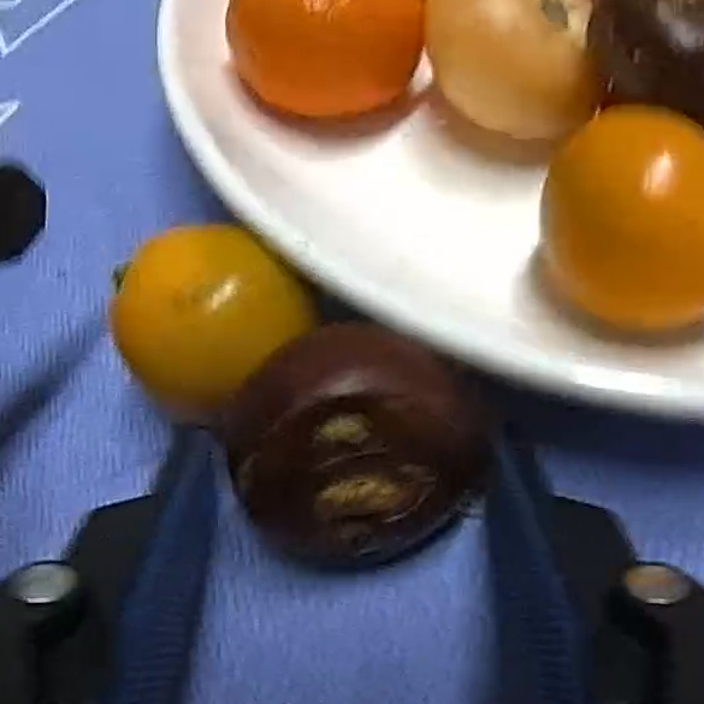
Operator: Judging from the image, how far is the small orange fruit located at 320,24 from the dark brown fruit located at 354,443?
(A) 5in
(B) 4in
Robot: (B)
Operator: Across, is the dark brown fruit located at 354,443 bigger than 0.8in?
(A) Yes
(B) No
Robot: (A)
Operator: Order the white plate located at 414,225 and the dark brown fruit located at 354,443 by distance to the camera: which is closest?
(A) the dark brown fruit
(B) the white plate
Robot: (A)
